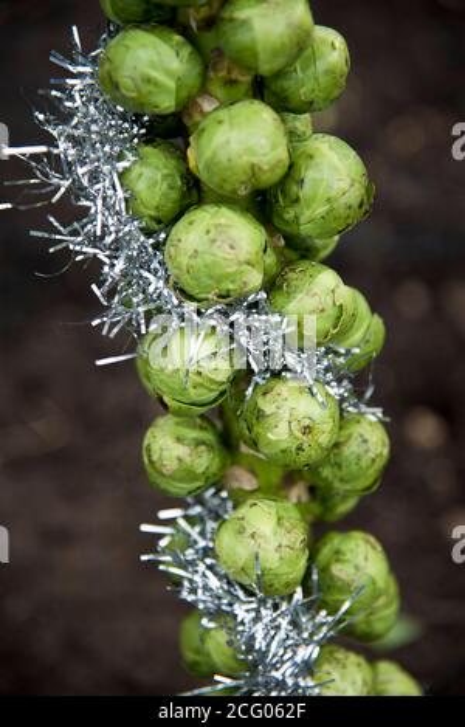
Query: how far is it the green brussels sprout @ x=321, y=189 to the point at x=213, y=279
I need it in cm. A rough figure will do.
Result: 5
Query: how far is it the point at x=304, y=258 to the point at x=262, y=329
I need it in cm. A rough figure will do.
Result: 4
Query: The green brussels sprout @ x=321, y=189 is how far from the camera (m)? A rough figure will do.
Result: 0.58
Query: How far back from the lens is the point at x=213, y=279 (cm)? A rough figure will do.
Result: 57
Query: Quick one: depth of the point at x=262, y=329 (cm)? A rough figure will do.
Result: 60
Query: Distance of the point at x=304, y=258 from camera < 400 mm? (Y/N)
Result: N.
